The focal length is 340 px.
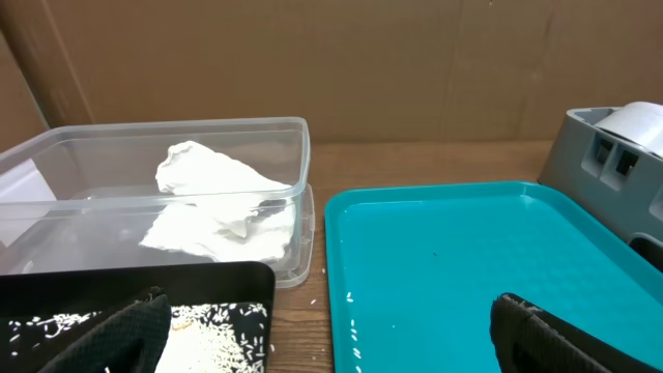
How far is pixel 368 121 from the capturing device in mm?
603

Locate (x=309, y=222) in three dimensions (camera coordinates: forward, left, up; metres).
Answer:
(0.401, 0.028, -0.041)

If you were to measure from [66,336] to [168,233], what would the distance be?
0.28m

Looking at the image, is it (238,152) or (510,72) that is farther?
(510,72)

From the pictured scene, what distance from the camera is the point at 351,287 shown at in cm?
31.6

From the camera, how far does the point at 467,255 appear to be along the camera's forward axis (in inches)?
13.72

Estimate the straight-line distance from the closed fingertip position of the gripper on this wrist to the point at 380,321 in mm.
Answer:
207

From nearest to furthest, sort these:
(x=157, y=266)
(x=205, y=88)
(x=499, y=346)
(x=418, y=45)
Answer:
(x=499, y=346)
(x=157, y=266)
(x=418, y=45)
(x=205, y=88)

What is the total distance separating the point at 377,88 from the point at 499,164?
23.4 cm

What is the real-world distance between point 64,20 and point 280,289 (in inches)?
22.20

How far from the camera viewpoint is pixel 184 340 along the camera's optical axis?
26.7 cm

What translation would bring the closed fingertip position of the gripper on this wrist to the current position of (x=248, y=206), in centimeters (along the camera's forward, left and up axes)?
(17.8, 6.8, 1.8)

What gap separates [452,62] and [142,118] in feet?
1.82

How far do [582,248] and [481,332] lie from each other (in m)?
0.18

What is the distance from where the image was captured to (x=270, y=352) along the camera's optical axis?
26.4cm

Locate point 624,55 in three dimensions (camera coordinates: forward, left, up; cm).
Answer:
(54.0, -47.1, 21.5)

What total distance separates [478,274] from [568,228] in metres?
0.15

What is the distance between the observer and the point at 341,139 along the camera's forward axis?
62.3 centimetres

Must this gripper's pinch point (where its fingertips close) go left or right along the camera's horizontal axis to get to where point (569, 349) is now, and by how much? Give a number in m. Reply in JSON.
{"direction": "right", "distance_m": 0.048}

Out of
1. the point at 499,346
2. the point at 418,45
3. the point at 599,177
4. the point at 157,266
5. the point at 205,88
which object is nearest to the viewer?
the point at 499,346

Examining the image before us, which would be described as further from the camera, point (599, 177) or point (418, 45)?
point (418, 45)

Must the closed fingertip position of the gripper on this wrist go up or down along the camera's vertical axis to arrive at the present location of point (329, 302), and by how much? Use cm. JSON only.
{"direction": "down", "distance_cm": 6.5}

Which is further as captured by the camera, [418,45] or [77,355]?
[418,45]

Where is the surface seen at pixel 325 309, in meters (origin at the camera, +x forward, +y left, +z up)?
(0.298, 0.006, -0.107)

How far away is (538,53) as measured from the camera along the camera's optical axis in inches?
21.19

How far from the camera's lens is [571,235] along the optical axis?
372mm

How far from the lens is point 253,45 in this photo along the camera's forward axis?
21.25 inches
